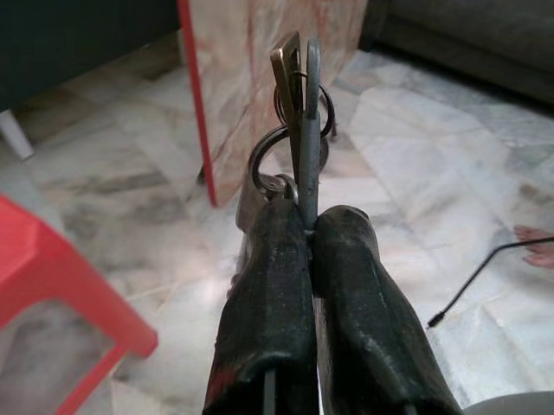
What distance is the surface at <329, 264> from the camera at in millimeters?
72 mm
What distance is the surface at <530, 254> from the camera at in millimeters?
1021 mm
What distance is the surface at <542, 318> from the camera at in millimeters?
901 mm
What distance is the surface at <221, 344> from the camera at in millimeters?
62 mm
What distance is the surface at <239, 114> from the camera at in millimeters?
651 mm
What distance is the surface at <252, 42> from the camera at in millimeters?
596 mm
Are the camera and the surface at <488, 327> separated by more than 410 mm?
yes
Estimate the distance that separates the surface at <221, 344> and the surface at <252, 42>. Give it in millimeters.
619 mm
